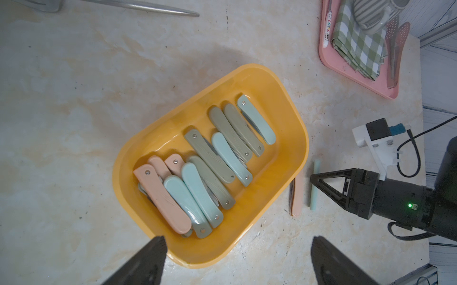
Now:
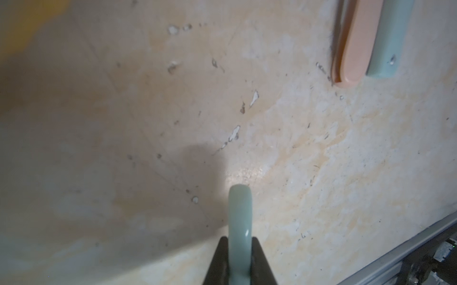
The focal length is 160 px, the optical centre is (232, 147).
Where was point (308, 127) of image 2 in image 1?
[283, 230]
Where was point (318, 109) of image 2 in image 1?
[286, 224]
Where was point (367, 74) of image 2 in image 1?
[303, 211]
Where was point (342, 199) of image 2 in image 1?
[303, 264]
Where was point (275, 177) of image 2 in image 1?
[271, 250]
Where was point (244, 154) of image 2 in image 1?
[261, 240]
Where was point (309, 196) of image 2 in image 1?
[286, 260]
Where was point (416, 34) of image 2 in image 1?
[321, 194]
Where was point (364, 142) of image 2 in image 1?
[308, 236]
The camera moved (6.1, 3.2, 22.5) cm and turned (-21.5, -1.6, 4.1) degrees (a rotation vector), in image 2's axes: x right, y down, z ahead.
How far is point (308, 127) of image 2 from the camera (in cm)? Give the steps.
Same point in image 1: (283, 230)
Lens distortion: small, but non-square pixels can throw off triangulation
Depth ~ 10.9 cm
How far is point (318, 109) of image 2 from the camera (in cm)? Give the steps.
Same point in image 1: (286, 224)
Lens distortion: small, but non-square pixels can throw off triangulation
Depth ~ 10.8 cm
